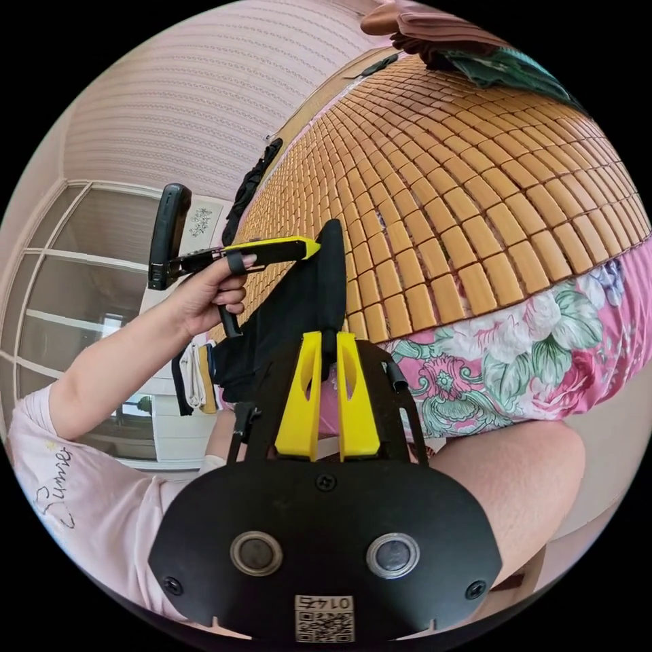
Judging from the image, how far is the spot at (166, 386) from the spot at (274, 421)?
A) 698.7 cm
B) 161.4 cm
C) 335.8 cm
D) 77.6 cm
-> B
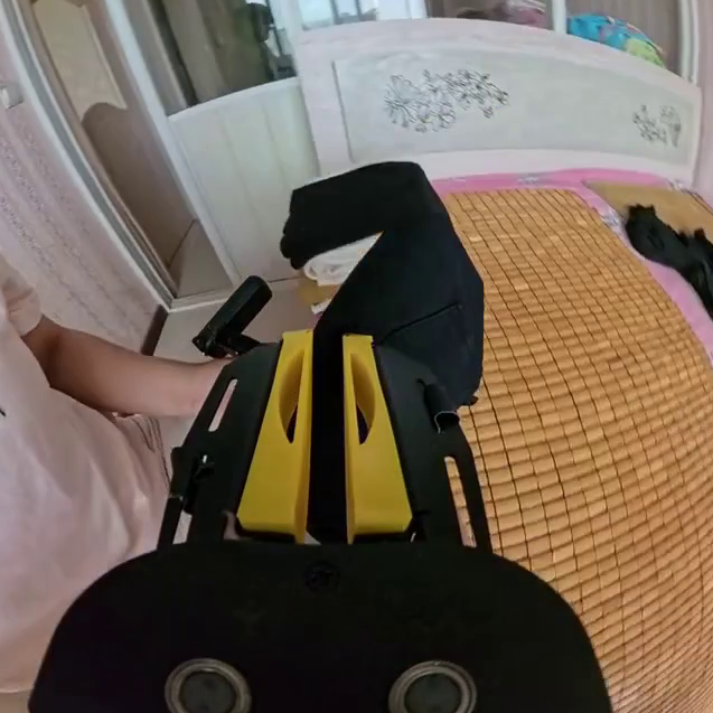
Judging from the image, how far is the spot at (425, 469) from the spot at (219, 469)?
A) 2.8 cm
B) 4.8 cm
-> B
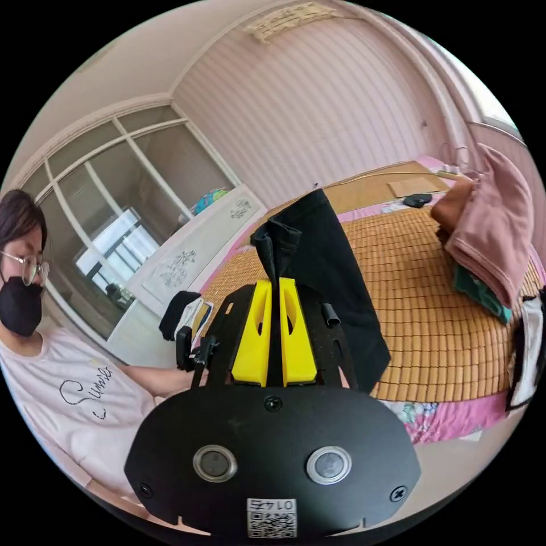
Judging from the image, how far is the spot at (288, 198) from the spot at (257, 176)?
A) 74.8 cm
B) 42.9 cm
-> B
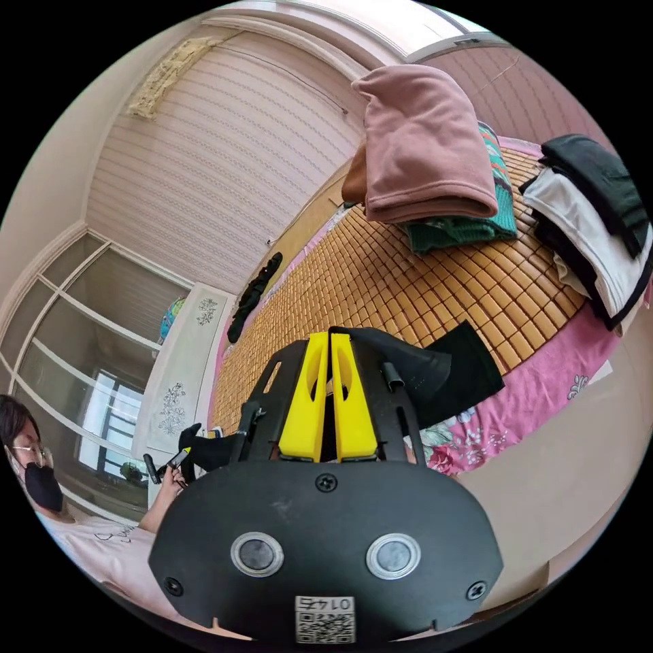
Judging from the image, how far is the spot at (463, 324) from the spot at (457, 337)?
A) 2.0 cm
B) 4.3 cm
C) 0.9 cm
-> A
